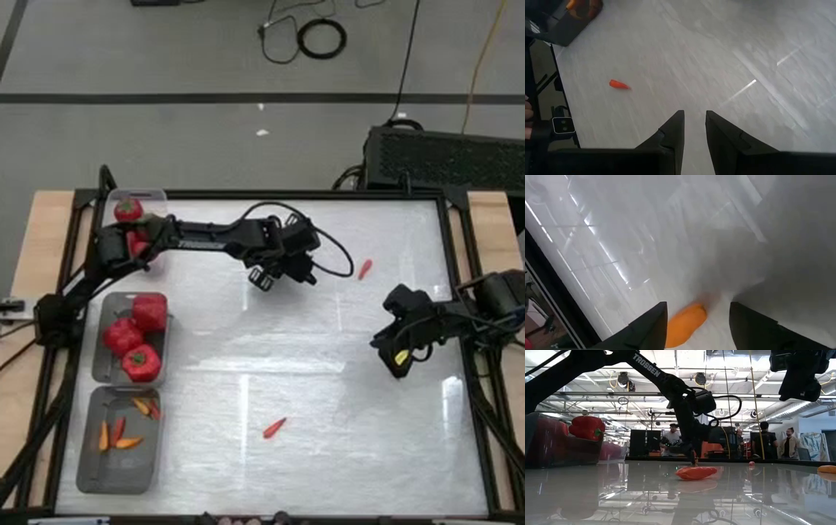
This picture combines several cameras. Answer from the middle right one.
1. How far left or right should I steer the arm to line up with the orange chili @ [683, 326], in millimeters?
left by 11
